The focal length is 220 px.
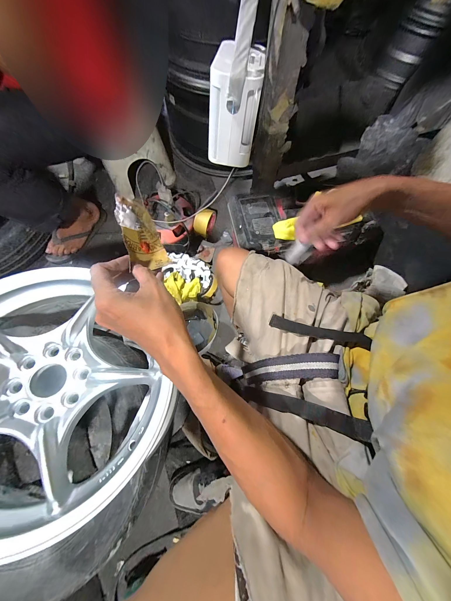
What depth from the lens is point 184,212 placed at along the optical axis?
750mm

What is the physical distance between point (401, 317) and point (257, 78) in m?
0.465

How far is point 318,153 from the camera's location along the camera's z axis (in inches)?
40.99

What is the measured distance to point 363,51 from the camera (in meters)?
0.838

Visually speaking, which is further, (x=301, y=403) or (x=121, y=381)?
(x=121, y=381)

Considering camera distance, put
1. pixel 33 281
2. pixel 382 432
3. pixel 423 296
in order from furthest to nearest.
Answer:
pixel 33 281 → pixel 423 296 → pixel 382 432

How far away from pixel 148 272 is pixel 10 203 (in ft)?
1.810

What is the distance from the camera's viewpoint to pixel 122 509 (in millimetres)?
441

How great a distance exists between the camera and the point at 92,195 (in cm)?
88.1

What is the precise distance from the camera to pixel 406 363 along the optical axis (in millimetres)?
248

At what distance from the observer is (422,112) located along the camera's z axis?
76.6 cm

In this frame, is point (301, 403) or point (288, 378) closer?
point (301, 403)

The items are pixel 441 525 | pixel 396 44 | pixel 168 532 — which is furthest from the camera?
pixel 396 44

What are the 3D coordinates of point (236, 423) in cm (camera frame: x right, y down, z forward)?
(1.1, 12.9, 23.0)

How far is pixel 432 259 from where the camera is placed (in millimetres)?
569

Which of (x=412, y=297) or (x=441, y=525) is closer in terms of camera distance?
(x=441, y=525)

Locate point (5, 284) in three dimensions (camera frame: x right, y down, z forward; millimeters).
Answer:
(-402, -30, 402)

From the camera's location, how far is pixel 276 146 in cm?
54.9

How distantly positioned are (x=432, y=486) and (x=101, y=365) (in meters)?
0.419

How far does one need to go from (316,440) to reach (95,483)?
327mm

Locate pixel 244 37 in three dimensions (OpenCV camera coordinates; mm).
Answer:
(32, -430, 358)

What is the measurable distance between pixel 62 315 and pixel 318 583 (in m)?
0.615

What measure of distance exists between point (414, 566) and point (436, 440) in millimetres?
83
